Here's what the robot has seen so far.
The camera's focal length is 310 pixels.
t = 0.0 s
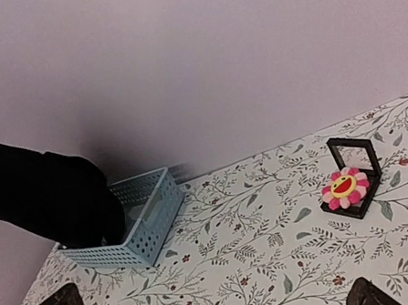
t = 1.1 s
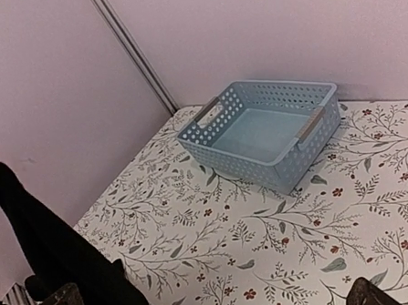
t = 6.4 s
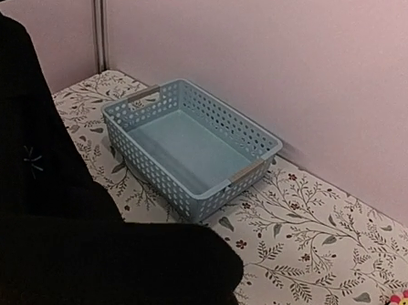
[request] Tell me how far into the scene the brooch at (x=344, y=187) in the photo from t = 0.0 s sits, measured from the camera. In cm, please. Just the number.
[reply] 39.9
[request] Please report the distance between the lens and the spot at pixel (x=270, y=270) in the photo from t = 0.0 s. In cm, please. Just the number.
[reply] 40.4
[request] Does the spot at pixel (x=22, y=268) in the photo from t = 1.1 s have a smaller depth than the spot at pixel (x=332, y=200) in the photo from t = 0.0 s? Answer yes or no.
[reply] No
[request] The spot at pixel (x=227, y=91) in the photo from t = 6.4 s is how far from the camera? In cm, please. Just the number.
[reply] 64.7
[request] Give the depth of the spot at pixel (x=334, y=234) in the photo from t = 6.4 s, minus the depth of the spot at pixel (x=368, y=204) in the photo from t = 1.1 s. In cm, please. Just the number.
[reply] 10.2
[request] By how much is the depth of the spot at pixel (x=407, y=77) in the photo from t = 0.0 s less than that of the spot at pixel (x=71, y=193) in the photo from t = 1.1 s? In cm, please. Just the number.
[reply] 35.5
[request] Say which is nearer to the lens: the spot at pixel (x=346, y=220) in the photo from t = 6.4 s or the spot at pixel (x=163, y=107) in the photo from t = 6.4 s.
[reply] spot at pixel (x=346, y=220) in the photo from t = 6.4 s
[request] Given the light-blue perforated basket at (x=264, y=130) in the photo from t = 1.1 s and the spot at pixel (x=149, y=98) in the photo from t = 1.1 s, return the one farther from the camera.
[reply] spot at pixel (x=149, y=98) in the photo from t = 1.1 s
